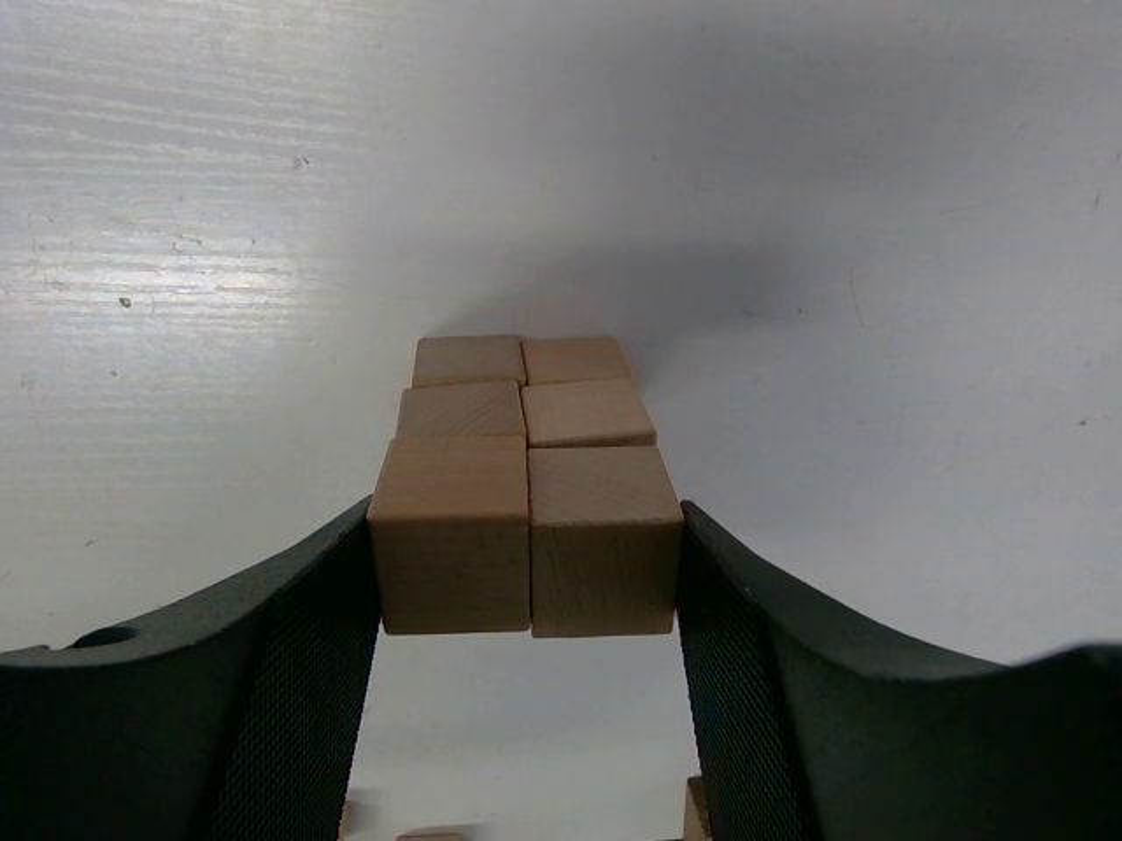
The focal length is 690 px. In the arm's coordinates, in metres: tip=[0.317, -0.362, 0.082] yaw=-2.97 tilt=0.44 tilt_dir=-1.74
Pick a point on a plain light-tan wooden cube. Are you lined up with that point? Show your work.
Plain light-tan wooden cube: pixel (605, 512)
Spot straight below the gripper: (531, 506)
Offset right in the image ≈ 0.013 m
Offset up in the image ≈ 0.008 m
Image right, in the arm's axes = (cos(yaw), sin(yaw)) = (cos(-2.97), sin(-2.97)) = (-0.985, -0.171)
Image up, in the arm's axes = (-sin(yaw), cos(yaw)) = (0.171, -0.985)
Move = offset right × image right + offset up × image up = 0.013 × (-0.985, -0.171) + 0.008 × (0.171, -0.985) = (-0.011, -0.010) m
Goal = tip + move = (0.317, -0.362) + (-0.011, -0.010) = (0.306, -0.372) m
Distance to move = √((-0.011)² + (-0.010)²) = 0.015 m
Lined up (within 0.02 m)? 0.015 < 0.02, so yes
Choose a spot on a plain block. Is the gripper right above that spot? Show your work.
Plain block: pixel (602, 412)
Spot straight below the gripper: (531, 506)
Offset right in the image ≈ 0.020 m
Offset up in the image ≈ 0.010 m
Image right, in the arm's axes = (cos(yaw), sin(yaw)) = (cos(-2.97), sin(-2.97)) = (-0.985, -0.171)
Image up, in the arm's axes = (-sin(yaw), cos(yaw)) = (0.171, -0.985)
Move = offset right × image right + offset up × image up = 0.020 × (-0.985, -0.171) + 0.010 × (0.171, -0.985) = (-0.018, -0.013) m
Goal = tip + move = (0.317, -0.362) + (-0.018, -0.013) = (0.299, -0.375) m
Distance to move = √((-0.018)² + (-0.013)²) = 0.022 m
Lined up (within 0.02 m)? 0.022 ≥ 0.02, so no
